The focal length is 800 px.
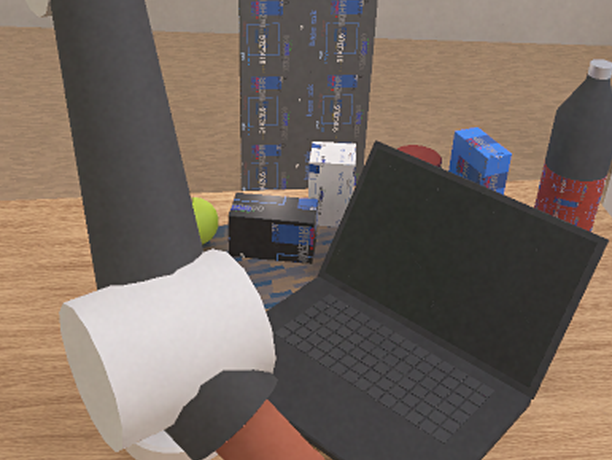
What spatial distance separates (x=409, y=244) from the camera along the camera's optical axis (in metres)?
1.068

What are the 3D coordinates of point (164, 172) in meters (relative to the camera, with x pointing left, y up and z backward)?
(0.103, 0.042, -0.577)

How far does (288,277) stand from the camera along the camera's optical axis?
1.156m

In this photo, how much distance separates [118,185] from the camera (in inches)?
22.16

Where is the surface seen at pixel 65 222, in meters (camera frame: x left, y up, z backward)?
(0.379, 0.013, -1.253)

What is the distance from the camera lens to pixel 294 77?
2345 millimetres

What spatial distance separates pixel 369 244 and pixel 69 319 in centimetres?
62.8

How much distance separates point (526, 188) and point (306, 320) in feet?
1.767

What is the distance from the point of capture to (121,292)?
1.701 ft

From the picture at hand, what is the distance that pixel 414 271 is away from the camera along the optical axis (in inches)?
41.74

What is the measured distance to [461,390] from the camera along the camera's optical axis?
3.168ft

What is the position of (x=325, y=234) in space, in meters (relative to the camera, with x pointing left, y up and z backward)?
(-0.030, -0.007, -1.248)

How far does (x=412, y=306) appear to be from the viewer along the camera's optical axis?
105.7 cm

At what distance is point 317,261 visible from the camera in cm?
119.0
